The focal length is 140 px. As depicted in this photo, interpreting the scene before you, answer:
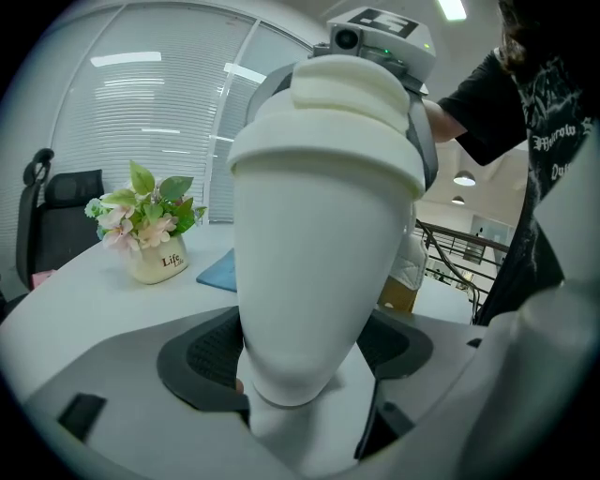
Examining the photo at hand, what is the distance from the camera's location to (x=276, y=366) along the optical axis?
0.058 metres

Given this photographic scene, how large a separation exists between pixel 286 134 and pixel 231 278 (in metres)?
0.281

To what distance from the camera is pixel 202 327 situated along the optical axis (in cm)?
4.7

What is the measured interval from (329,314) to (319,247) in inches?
1.01

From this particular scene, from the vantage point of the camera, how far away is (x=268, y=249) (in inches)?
1.62

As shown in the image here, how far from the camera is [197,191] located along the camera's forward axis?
2.140ft

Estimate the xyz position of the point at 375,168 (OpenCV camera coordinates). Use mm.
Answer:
(18, -18, 31)

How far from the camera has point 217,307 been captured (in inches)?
7.35

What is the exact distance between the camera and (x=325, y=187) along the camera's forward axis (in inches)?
1.28

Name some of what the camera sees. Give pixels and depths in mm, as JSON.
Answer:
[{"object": "cup", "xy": [319, 253], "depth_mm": 38}]

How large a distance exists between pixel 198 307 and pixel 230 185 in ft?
2.536

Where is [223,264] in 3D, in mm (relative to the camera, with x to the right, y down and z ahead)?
(-180, 60, 300)

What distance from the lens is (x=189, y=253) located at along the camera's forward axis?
0.339 metres

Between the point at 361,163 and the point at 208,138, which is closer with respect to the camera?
the point at 361,163

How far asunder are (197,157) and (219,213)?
340mm

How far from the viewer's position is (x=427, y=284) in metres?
0.338

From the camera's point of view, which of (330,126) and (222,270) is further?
(222,270)

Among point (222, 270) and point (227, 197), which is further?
point (227, 197)
